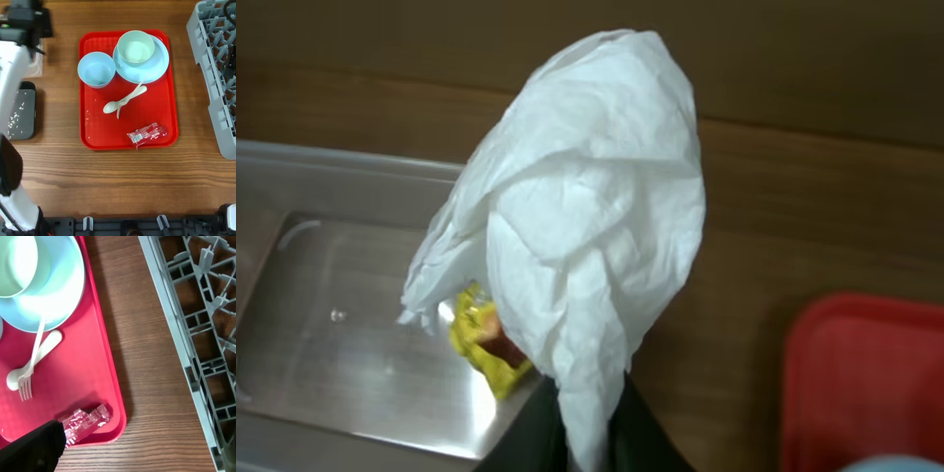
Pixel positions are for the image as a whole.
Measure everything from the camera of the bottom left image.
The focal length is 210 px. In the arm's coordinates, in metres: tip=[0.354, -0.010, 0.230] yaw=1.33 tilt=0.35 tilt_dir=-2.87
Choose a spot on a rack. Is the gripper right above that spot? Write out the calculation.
Rack: pixel (209, 367)
Where the gripper would land: (177, 357)
Offset right in the image ~ 0.047 m
Offset up in the image ~ -0.011 m
Image right, in the arm's axes = (cos(yaw), sin(yaw)) = (cos(1.33), sin(1.33)) = (0.238, 0.971)
Image up, in the arm's axes = (-sin(yaw), cos(yaw)) = (-0.971, 0.238)
Move = offset right * image right + offset up * image up = 0.047 * (0.238, 0.971) + (-0.011) * (-0.971, 0.238) = (0.022, 0.043) m
New position = tip + move = (0.354, -0.010) + (0.022, 0.043) = (0.376, 0.033) m
Distance to move = sqrt(0.022**2 + 0.043**2) = 0.048 m
Lined up (within 0.02 m)? 0.048 >= 0.02, so no
